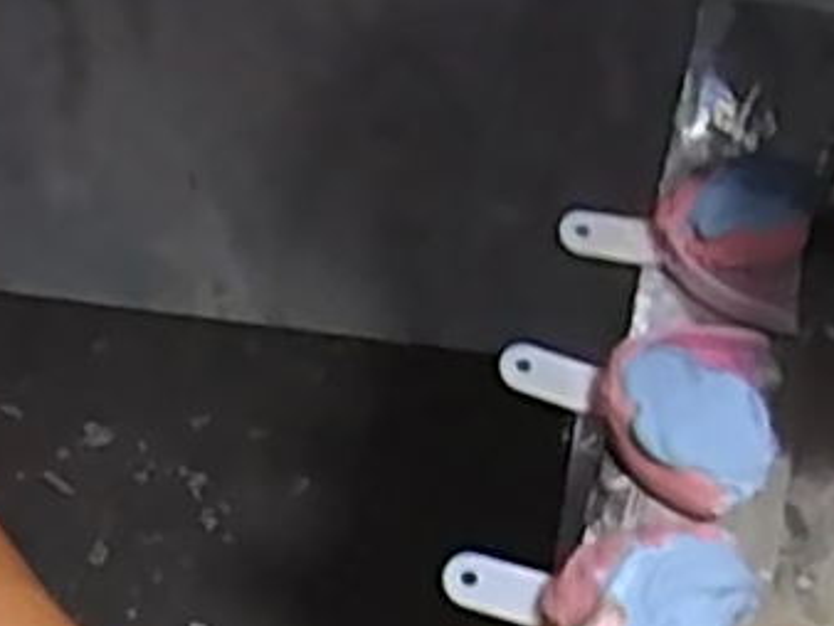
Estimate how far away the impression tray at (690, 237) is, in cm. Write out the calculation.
Endpoints: (559, 222), (799, 287)
Physical size ≈ 9.8 cm
Size in the image = √((799 - 559)² + (287 - 222)²) = 249 px
Focal length ≈ 1410 px
Depth = focal length × physical size / size in the image = 1410 × 9.8 / 249 = 55.5 cm
